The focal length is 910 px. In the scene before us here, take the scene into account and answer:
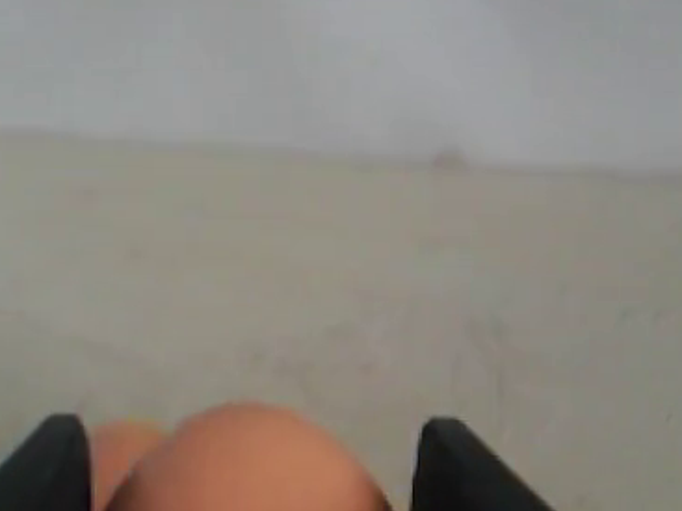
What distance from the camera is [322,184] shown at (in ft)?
1.56

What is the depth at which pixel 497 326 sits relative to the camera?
34.8 centimetres

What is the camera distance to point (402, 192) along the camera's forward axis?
1.449 ft

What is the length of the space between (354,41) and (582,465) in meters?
0.24

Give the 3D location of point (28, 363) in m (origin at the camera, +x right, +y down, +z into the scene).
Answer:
(-0.159, 0.055, 0.456)

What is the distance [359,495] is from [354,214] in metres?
0.34

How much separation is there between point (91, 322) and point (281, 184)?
12.4cm

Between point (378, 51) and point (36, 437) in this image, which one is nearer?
point (36, 437)

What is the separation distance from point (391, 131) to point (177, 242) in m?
0.13

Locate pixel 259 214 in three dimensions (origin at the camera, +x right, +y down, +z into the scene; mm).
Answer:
(-43, -22, 480)

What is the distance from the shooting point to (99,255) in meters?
0.52

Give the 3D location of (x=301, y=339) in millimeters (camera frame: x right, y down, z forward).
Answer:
(-17, 35, 386)

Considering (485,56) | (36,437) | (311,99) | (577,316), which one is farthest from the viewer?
(311,99)

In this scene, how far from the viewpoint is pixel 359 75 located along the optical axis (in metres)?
0.46

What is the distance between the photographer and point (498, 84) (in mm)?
412

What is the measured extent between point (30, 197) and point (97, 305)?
18.5 centimetres

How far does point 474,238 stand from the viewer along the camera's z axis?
0.39m

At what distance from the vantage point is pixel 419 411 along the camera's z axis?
12.94 inches

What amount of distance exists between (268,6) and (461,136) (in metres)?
0.12

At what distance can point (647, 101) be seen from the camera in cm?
37.4

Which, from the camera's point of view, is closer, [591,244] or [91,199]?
[591,244]

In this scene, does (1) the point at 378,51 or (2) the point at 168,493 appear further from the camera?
(1) the point at 378,51

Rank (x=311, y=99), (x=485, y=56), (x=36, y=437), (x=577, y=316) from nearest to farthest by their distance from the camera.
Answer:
(x=36, y=437)
(x=577, y=316)
(x=485, y=56)
(x=311, y=99)
